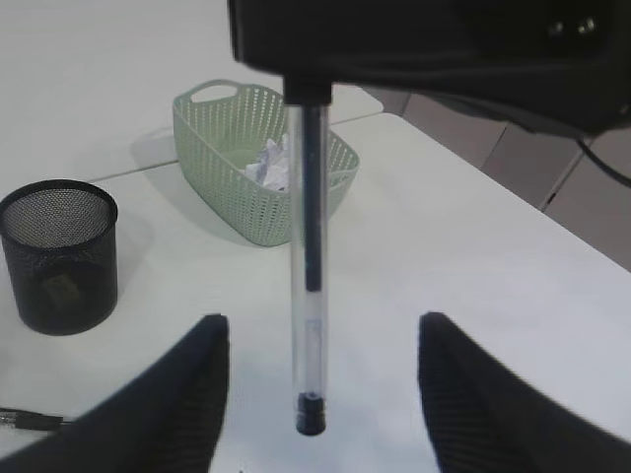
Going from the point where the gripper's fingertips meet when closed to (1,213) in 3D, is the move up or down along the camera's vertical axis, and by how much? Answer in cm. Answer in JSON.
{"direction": "up", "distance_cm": 3.7}

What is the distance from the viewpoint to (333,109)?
2.731 ft

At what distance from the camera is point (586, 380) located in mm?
504

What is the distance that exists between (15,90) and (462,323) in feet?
2.120

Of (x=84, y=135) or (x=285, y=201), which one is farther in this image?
(x=84, y=135)

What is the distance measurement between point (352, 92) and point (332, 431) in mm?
654

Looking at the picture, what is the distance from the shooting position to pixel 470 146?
2.005 meters

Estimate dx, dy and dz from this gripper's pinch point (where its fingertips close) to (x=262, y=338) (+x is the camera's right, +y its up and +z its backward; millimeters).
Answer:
(-52, -78, -331)

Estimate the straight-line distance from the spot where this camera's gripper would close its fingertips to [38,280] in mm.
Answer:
327

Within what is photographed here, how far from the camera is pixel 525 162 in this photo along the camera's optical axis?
1818 mm

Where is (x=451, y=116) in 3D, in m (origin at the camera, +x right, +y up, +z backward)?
(0.549, 0.424, -1.980)

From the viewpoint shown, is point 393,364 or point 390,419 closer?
point 390,419

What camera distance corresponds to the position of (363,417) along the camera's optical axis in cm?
41.5

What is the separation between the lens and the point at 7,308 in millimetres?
416

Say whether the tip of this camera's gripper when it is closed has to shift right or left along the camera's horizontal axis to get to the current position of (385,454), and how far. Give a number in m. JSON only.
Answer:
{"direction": "right", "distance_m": 0.053}

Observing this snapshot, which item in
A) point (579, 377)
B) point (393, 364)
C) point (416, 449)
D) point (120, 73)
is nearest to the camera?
point (416, 449)

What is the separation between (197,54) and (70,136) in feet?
1.097

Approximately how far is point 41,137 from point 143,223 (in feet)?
0.635

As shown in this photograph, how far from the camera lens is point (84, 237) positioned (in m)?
0.420

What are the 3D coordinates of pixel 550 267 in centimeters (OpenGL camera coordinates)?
(30.5, -6.1, -63.6)

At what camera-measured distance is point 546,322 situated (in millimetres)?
556

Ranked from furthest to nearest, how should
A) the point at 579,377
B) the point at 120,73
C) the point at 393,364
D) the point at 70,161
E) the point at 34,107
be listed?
the point at 120,73, the point at 34,107, the point at 70,161, the point at 579,377, the point at 393,364

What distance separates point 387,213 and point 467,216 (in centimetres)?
12.4

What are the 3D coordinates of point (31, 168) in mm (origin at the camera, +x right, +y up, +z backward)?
(-322, 60, -553)

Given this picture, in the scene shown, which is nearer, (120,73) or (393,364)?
(393,364)

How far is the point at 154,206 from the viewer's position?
55.2 cm

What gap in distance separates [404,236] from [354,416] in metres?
0.259
